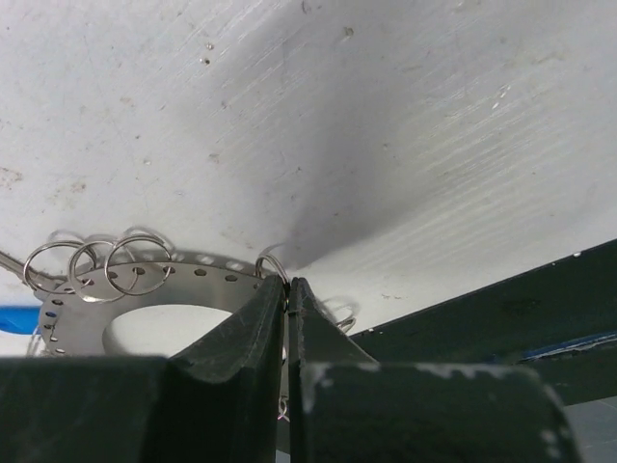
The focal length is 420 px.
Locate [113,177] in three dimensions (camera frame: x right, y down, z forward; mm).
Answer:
(-61, -17, 129)

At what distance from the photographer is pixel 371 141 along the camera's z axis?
0.116 meters

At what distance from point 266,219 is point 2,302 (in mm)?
137

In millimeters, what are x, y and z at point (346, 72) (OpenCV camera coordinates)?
(9, -39, 103)

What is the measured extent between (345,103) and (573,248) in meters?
0.099

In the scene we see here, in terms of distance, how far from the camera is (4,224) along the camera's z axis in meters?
0.146

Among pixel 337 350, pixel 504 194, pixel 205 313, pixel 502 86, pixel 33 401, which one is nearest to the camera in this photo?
pixel 33 401

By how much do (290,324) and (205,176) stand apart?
0.057 m

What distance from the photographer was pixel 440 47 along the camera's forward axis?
0.097 metres

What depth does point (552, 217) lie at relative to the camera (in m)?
0.135

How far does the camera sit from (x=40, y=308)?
0.610ft

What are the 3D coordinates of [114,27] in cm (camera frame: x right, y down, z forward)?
(-4.5, -4.7, 9.6)

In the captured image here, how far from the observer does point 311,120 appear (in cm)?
11.2

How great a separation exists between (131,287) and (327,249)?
7.9cm

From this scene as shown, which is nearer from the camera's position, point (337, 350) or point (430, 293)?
point (337, 350)

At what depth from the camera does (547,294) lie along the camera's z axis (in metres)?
0.165

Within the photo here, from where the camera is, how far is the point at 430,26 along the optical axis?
94 millimetres

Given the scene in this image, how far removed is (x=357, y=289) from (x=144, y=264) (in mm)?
83

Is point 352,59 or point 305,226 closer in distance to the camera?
point 352,59

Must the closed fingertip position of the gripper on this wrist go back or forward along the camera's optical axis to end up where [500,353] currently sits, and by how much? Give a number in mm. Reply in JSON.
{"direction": "forward", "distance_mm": 50}

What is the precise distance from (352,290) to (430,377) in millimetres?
136

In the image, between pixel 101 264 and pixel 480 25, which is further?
pixel 101 264

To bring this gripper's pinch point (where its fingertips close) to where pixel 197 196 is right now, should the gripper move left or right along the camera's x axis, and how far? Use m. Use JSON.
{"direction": "left", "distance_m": 0.028}

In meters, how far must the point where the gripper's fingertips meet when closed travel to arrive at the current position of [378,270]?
0.035

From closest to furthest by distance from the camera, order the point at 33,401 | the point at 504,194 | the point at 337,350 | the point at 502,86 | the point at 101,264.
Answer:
the point at 33,401
the point at 337,350
the point at 502,86
the point at 504,194
the point at 101,264

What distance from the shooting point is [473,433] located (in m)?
0.030

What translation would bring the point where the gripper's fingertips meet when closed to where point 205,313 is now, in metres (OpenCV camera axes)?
(-0.038, 0.018, 0.035)
